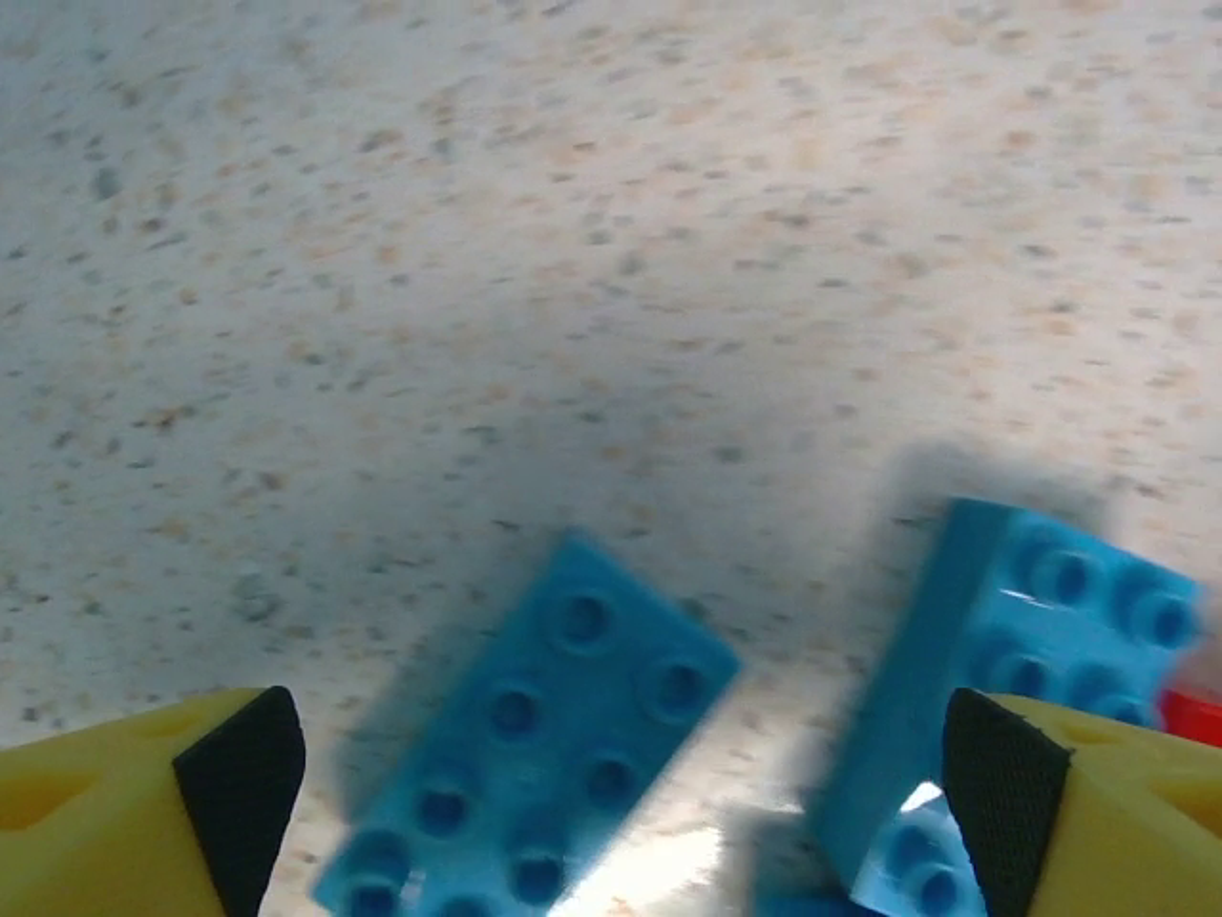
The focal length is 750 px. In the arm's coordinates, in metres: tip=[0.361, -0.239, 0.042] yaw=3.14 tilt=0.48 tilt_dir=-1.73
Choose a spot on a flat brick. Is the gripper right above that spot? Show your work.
Flat brick: pixel (535, 765)
Where the gripper would land: (612, 689)
Gap right in the image ≈ -0.011 m
Gap up in the image ≈ -0.011 m
Image right, in the arm's axes = (cos(yaw), sin(yaw)) = (cos(3.14), sin(3.14)) = (-1.000, 0.002)
Image up, in the arm's axes = (-sin(yaw), cos(yaw)) = (-0.002, -1.000)
Move = gap right × image right + gap up × image up = -0.011 × (-1.000, 0.002) + (-0.011) × (-0.002, -1.000) = (0.011, 0.011) m
New position = tip + move = (0.361, -0.239) + (0.011, 0.011) = (0.372, -0.228) m
Distance to move = √(0.011² + 0.011²) = 0.016 m
Lined up (within 0.02 m)? 0.016 < 0.02, so yes
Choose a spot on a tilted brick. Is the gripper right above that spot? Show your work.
Tilted brick: pixel (1012, 650)
Where the gripper would land: (612, 689)
Gap right in the image ≈ 0.059 m
Gap up in the image ≈ 0.006 m
Image right, in the arm's axes = (cos(yaw), sin(yaw)) = (cos(3.14), sin(3.14)) = (-1.000, 0.002)
Image up, in the arm's axes = (-sin(yaw), cos(yaw)) = (-0.002, -1.000)
Move = gap right × image right + gap up × image up = 0.059 × (-1.000, 0.002) + 0.006 × (-0.002, -1.000) = (-0.059, -0.006) m
New position = tip + move = (0.361, -0.239) + (-0.059, -0.006) = (0.302, -0.245) m
Distance to move = √((-0.059)² + (-0.006)²) = 0.059 m
Lined up (within 0.02 m)? 0.059 ≥ 0.02, so no
